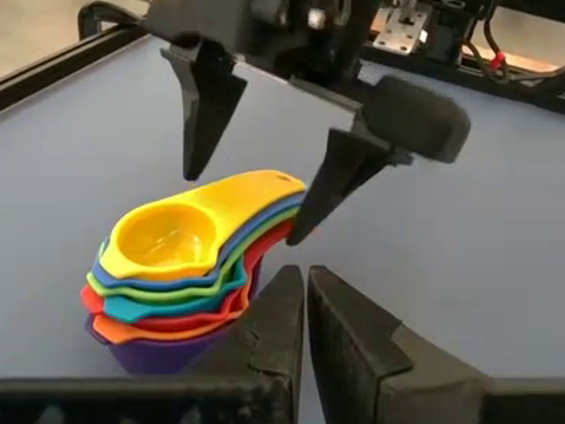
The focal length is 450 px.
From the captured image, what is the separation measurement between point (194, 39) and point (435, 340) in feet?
0.76

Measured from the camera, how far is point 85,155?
14.97 inches

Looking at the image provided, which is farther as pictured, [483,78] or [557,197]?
[483,78]

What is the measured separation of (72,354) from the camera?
0.25 metres

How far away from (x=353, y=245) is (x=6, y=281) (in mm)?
238

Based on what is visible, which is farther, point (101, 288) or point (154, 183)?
point (154, 183)

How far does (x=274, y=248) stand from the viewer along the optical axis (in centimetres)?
32.9

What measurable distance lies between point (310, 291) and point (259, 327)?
2.3 cm

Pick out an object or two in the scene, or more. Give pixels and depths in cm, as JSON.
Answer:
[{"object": "measuring cups", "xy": [180, 268], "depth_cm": 19.7}]

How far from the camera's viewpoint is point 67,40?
2707 millimetres

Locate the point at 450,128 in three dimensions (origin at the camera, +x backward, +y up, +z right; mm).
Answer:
(-190, 35, 70)

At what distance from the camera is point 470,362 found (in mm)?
279

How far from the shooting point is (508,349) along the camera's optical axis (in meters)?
0.29

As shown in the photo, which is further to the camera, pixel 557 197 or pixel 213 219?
pixel 557 197

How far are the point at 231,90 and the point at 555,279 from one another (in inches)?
10.89

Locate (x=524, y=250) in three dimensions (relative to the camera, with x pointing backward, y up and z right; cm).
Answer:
(-36.6, -3.0, 19.3)

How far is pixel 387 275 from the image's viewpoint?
1.061 ft

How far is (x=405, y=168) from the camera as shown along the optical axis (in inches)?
17.01
